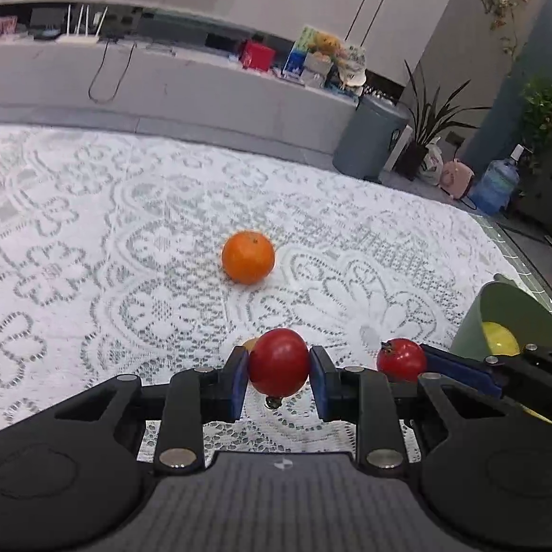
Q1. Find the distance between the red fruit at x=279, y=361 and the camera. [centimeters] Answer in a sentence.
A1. The camera is separated from the red fruit at x=279, y=361 by 14.2 cm.

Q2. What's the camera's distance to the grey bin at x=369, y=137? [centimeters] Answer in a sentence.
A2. The camera is separated from the grey bin at x=369, y=137 by 155.1 cm.

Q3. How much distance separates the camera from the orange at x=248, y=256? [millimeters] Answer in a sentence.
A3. The range from the camera to the orange at x=248, y=256 is 278 mm.

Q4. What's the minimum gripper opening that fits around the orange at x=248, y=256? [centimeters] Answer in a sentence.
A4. To grasp the orange at x=248, y=256, the gripper must open about 4.5 cm.

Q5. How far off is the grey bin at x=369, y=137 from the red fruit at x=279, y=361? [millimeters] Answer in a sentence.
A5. As the crow flies, the red fruit at x=279, y=361 to the grey bin at x=369, y=137 is 1611 mm.

